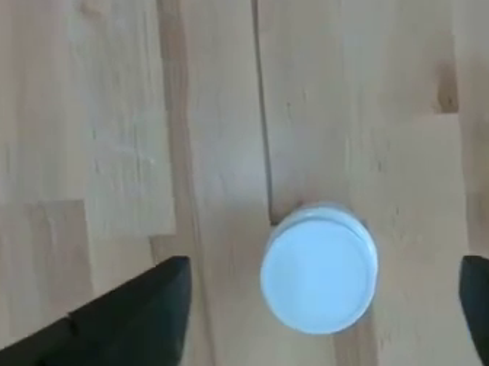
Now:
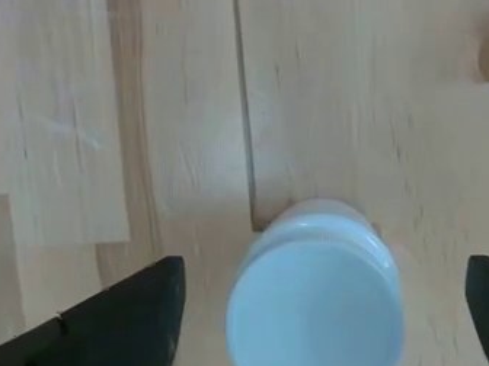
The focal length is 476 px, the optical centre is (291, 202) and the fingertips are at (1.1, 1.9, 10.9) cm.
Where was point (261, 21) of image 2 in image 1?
[276, 69]
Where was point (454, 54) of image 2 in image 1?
[420, 91]
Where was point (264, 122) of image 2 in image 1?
[279, 145]
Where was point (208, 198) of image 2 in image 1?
[236, 201]
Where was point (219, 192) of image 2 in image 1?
[244, 196]
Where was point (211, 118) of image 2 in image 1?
[239, 141]
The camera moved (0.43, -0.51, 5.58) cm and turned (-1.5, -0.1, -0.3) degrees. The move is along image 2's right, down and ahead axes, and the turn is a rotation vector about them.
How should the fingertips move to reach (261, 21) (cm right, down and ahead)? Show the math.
Match in image 1: (276, 69)
Lens distortion: small
Without the rotation = (276, 69) rotated by (1.5, 0.1, 0.3) degrees = (277, 55)
Shift in y = 55 − 21 = 34 px
Pixels from centre = 55 − 202 = -147 px
Depth = (focal length × move down − pixels from centre × move ahead) / shift = (476 × (-0.51) − (-147) × 5.58) / 34 = (-242.76 − (-820.26)) / 34 = 577.5 / 34 = 17.0 cm
Right of the camera = (x − centre x) × depth / focal length = (261 − 291) × 17.0 / 476 = -1.1 cm
Down from the camera = (y − centre y) × depth / focal length = (21 − 202) × 17.0 / 476 = -6.5 cm
From the fingertips = (right, down, depth) − fingertips = (-1.1, -6.5, 17.0) − (1.1, 1.9, 10.9) = (-2.2, -8.4, 6.1) cm
Is that point where the fingertips would close? no
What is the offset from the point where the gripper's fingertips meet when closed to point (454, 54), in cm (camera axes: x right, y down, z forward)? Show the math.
Match in image 1: (420, 91)
Lens distortion: small
Without the rotation = (420, 91) rotated by (1.5, 0.1, 0.3) degrees = (422, 78)
Shift in x = 422 − 454 = -32 px
Pixels from centre = 422 − 291 = 131 px
Depth = (focal length × move right − pixels from centre × move ahead) / shift = (476 × 0.43 − 131 × 5.58) / (-32) = (204.68 − 730.98) / (-32) = -526.3 / (-32) = 16.4 cm
Right of the camera = (x − centre x) × depth / focal length = (454 − 291) × 16.4 / 476 = 5.6 cm
Down from the camera = (y − centre y) × depth / focal length = (54 − 202) × 16.4 / 476 = -5.1 cm
From the fingertips = (right, down, depth) − fingertips = (5.6, -5.1, 16.4) − (1.1, 1.9, 10.9) = (4.5, -7.0, 5.5) cm
Is that point where the fingertips would close? no
